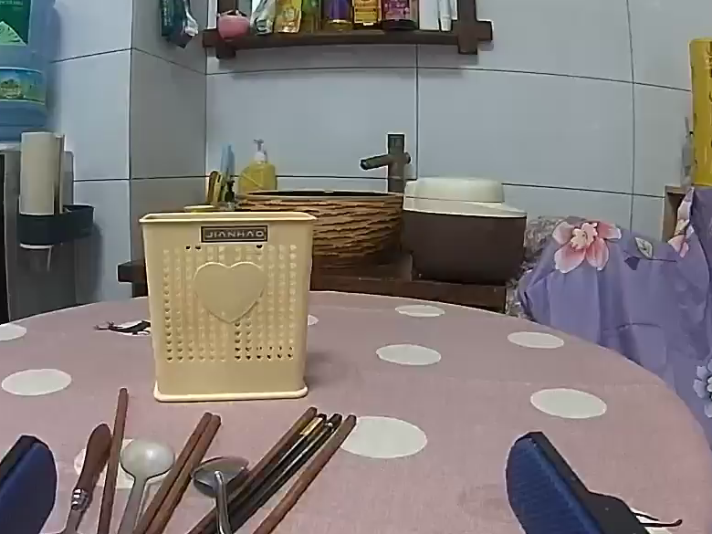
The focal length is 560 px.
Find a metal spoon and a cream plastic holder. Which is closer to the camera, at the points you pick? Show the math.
Metal spoon: at (225, 529), depth ≈ 27.6 cm
Cream plastic holder: at (229, 310), depth ≈ 45.5 cm
Compare the depths: 27.6 < 45.5
Closer to the camera: metal spoon
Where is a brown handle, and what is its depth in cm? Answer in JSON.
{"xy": [74, 511], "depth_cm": 29.2}
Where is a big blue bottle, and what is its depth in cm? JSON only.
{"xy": [1, 59], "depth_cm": 102.0}
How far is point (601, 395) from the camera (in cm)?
45.1
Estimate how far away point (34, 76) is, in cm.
109.4
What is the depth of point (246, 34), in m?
1.391
